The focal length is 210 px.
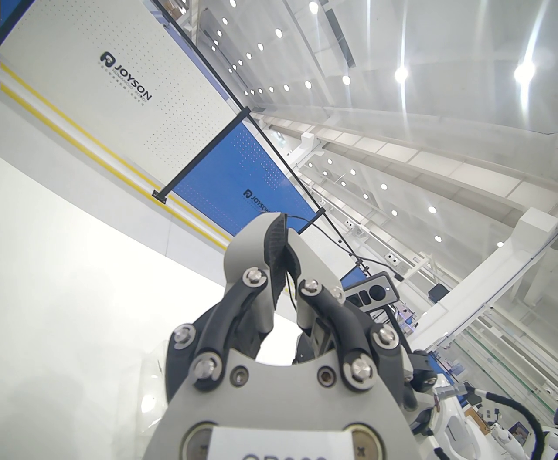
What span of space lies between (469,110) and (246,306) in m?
5.10

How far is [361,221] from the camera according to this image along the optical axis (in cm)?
628.0

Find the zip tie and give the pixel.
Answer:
[289,286]

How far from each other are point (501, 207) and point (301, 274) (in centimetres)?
548.7

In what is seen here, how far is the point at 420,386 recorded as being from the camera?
149 millimetres

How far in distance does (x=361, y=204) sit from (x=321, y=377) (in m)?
6.96

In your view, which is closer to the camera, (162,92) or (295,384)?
(295,384)

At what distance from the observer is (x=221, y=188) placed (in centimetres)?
213.5

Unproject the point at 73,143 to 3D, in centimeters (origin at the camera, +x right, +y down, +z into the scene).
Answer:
(-157.3, -64.4, 144.8)

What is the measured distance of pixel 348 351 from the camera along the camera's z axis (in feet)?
0.21

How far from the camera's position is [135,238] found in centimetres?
136.6

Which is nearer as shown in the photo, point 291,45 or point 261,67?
point 291,45

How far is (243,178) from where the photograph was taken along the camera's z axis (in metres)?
2.16

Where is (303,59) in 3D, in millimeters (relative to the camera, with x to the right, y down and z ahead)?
(473, -4166, 4916)

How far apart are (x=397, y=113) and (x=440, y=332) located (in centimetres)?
451.3

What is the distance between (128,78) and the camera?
142.4cm

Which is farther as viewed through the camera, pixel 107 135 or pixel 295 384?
pixel 107 135

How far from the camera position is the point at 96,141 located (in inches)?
62.80
